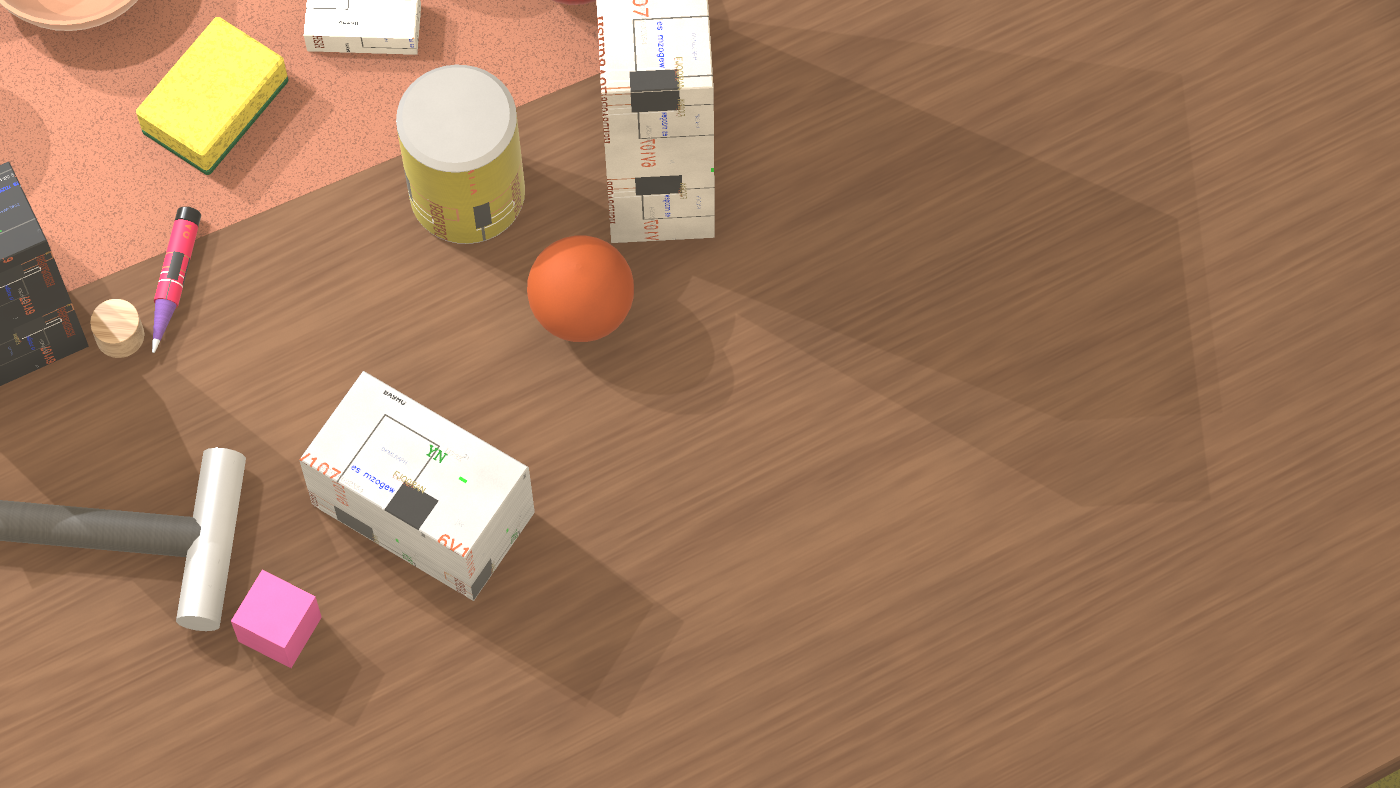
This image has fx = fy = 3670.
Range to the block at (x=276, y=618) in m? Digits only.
2.20

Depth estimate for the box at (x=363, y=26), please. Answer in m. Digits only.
2.37

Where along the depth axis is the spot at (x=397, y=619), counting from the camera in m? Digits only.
2.24

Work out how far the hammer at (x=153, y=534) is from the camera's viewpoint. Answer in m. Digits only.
2.23

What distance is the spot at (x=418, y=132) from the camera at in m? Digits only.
2.25

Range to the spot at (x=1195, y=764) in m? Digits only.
2.20

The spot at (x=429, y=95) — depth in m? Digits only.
2.26

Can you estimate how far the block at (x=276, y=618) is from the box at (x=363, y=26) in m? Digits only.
0.41

